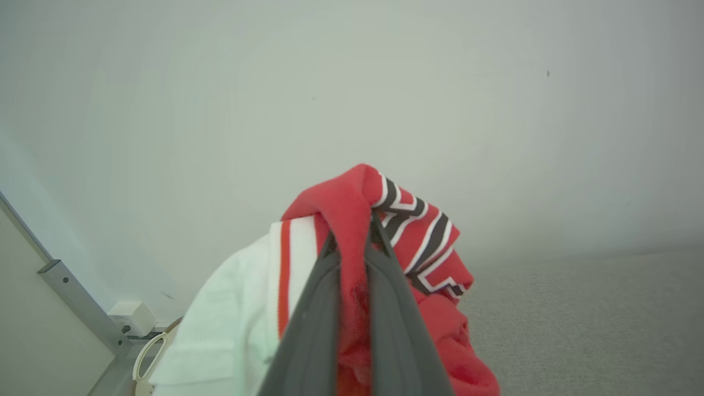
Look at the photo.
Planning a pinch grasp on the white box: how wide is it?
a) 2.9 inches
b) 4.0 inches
b
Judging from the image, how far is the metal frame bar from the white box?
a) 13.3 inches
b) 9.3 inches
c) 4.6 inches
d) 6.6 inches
c
